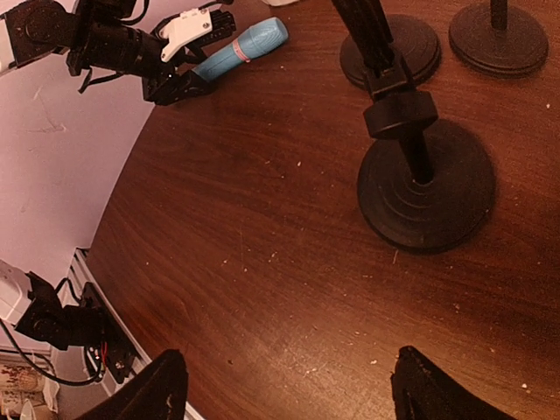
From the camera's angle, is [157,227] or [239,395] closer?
[239,395]

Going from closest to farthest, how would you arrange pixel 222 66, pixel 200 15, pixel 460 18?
pixel 460 18 → pixel 200 15 → pixel 222 66

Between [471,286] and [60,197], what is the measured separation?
0.64 m

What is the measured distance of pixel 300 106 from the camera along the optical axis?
0.32m

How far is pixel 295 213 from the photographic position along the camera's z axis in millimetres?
279

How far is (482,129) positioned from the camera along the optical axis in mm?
210

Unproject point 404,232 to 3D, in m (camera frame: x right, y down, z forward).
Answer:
(0.090, 0.018, 0.209)

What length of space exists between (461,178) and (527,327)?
12.4 centimetres

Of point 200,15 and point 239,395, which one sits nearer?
point 239,395

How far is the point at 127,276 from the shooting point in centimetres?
38.9

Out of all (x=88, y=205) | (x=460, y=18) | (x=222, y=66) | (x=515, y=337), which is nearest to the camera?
(x=515, y=337)

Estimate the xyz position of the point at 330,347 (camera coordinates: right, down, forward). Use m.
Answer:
(0.038, 0.114, 0.223)

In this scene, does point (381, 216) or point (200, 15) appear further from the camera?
point (200, 15)

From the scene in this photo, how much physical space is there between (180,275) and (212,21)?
304mm

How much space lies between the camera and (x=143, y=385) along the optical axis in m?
0.07

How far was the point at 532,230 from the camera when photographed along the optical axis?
16.9 cm

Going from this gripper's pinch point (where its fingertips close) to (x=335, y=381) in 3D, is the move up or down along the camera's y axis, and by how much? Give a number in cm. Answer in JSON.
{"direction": "down", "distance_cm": 8.6}

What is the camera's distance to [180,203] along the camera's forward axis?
0.37 metres

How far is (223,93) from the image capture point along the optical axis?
15.82 inches

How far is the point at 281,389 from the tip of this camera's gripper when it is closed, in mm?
174

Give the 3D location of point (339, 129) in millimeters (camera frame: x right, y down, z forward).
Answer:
(54, -78, 284)

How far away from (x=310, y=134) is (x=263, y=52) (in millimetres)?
168

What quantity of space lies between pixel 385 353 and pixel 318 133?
21.4cm

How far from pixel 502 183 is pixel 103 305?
53.3cm

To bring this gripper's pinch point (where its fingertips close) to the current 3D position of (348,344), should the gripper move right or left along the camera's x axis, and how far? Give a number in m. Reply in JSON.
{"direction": "right", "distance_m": 0.050}

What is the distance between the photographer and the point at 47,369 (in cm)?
45.8

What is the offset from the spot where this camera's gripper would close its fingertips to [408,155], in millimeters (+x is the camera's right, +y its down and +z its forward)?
(77, -88, 84)
